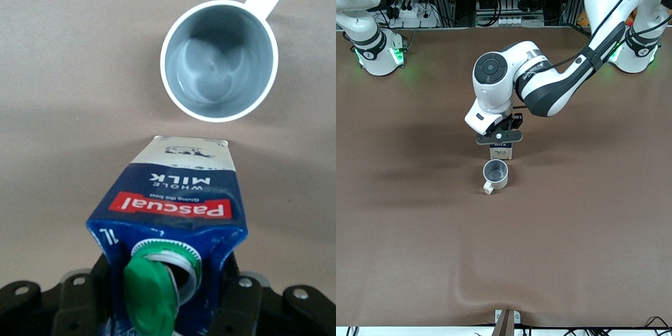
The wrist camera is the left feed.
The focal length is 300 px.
Q: how far is the milk at (x=171, y=196) off the gripper line vertically in the hand cam
Use centimeters. Round it. Number only. Count up as positive.
A: 4
Q: how far is the cup at (x=218, y=60) off the gripper line vertically in the hand cam
Use centimeters. Round it. Number only. Use signs: + is up.
A: 14
Q: Do we move right or left to line up with the cup at (x=218, y=60)?
A: right
Q: Along the gripper's forward direction, how far do the fingertips have left to the cup at (x=218, y=60) (centimeters)? Round it. Number only.
A: 15
